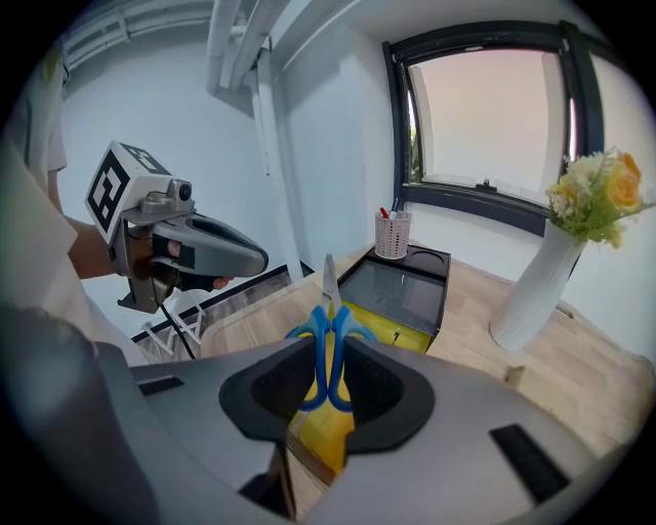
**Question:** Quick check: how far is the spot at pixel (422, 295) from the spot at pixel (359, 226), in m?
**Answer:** ~0.616 m.

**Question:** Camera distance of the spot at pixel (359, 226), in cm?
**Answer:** ~82.6 cm.

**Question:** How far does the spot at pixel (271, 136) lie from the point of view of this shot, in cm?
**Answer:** ~85.0 cm.

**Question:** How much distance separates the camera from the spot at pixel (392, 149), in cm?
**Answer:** ~68.9 cm.

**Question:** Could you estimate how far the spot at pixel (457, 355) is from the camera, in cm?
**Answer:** ~20.6 cm.

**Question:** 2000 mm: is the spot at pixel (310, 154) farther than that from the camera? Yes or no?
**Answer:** No.

